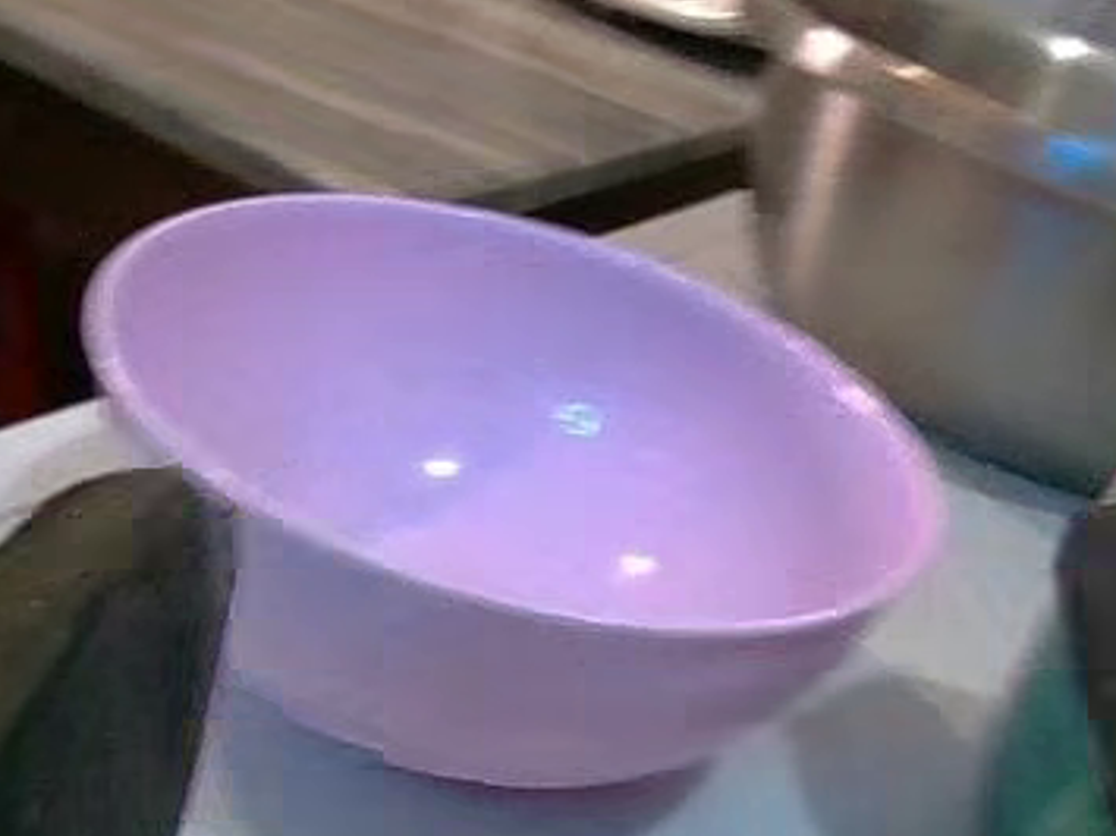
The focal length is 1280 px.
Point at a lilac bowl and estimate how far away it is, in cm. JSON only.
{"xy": [567, 510], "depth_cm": 27.2}
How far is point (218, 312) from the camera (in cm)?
23.3
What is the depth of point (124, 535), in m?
0.081
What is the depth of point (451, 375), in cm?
27.2
